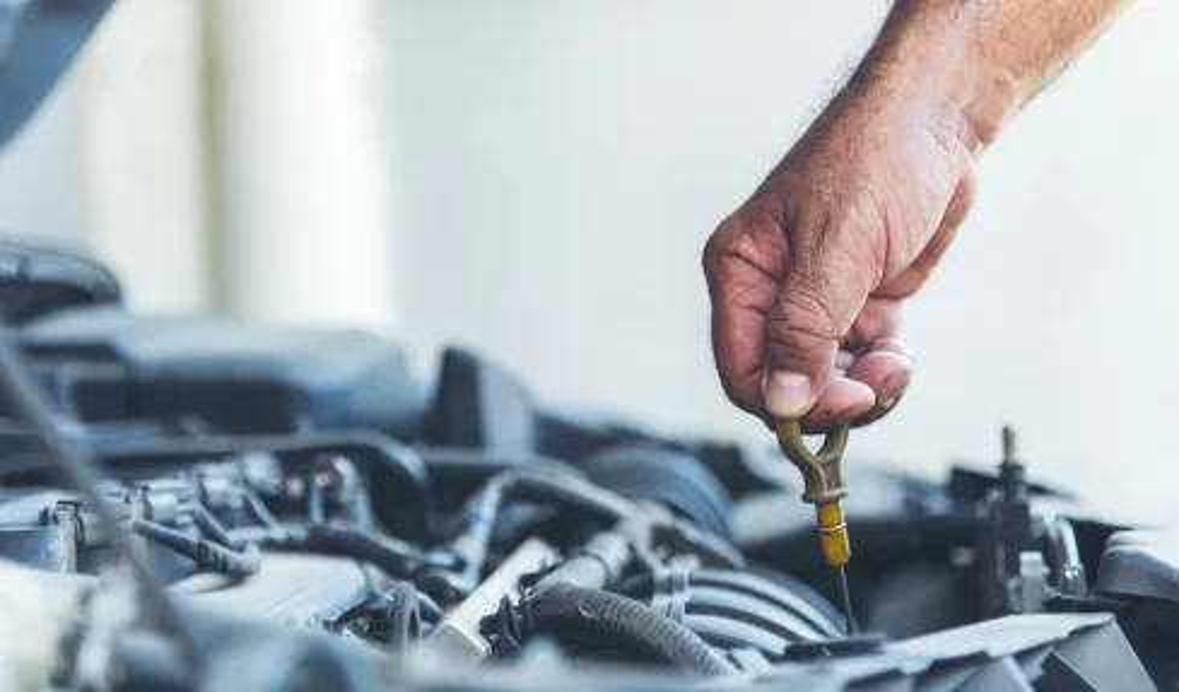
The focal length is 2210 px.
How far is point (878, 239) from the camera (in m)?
1.06
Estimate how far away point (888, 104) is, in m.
1.07
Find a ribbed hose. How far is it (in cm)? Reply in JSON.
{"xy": [620, 628], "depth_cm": 87.9}
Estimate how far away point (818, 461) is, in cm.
103.6
